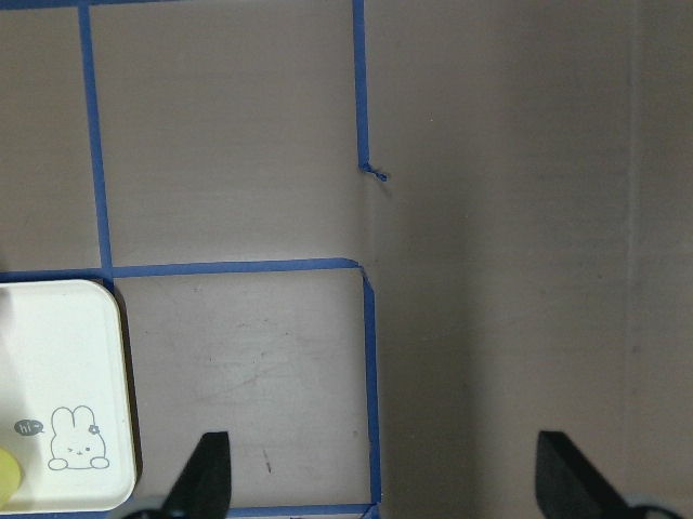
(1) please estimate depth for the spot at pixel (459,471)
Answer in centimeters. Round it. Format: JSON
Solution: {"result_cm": 48}
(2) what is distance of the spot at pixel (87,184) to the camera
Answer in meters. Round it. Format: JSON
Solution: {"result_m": 0.45}
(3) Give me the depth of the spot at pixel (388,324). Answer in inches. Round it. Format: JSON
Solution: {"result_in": 18}
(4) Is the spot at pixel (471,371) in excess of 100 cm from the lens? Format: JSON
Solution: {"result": false}
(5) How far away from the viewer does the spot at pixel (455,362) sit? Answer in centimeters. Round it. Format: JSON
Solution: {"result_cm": 47}
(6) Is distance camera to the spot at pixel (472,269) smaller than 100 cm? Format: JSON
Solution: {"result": true}
